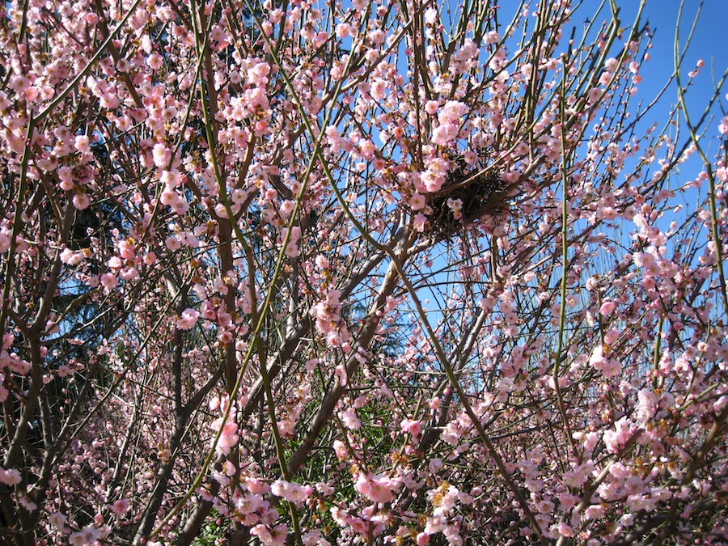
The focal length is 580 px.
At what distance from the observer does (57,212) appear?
8.52ft

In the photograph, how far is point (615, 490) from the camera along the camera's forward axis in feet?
7.04

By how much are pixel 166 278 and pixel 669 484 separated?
2.83 m

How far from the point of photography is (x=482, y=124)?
8.87 ft

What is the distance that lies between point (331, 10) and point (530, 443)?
3.25 metres

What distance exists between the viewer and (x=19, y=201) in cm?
196

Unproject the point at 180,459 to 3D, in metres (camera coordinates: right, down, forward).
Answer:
(-1.44, 1.46, 4.55)

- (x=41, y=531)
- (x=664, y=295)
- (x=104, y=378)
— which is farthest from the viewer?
(x=104, y=378)

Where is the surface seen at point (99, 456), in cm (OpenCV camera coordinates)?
(-251, 175, 552)

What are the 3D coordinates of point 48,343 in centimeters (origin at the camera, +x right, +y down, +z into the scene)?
(-167, 37, 307)

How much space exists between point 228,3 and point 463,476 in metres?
3.13

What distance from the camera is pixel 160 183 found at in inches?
107

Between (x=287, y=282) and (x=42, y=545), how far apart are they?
185cm

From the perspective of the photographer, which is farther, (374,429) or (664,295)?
(374,429)

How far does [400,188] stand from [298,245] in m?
0.84

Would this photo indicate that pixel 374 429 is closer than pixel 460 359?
No

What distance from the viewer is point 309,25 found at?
3.05m

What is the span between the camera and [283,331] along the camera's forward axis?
12.1ft

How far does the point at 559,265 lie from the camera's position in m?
3.64

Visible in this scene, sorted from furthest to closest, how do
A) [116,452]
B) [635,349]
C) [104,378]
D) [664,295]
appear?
[104,378], [116,452], [635,349], [664,295]

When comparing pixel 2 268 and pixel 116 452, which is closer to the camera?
pixel 2 268

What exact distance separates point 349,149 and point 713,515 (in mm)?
2790

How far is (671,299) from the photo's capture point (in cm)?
266
